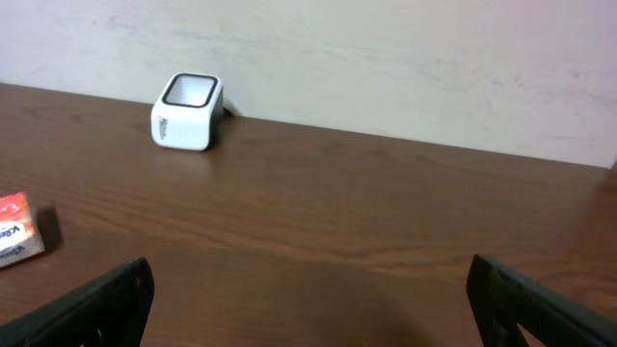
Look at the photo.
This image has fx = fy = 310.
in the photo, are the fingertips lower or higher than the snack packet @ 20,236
lower
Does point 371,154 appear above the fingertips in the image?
yes
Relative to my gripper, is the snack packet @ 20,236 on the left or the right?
left
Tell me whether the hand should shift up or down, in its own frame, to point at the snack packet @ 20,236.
down
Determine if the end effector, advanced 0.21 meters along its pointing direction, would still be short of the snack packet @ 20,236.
no
